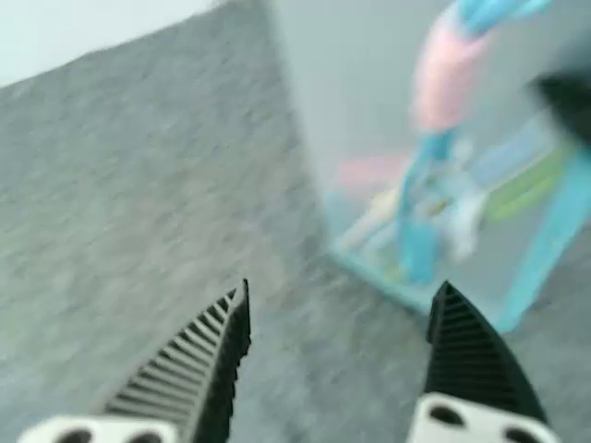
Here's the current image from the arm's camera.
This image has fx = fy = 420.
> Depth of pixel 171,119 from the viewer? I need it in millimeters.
~336 mm.
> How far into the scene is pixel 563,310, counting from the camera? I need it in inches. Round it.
~10 in.
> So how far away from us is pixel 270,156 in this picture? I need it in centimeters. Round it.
~31 cm.
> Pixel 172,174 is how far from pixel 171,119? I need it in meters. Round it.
~0.05 m.
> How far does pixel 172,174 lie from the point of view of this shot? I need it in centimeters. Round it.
~32 cm.
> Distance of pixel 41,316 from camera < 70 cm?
Yes.
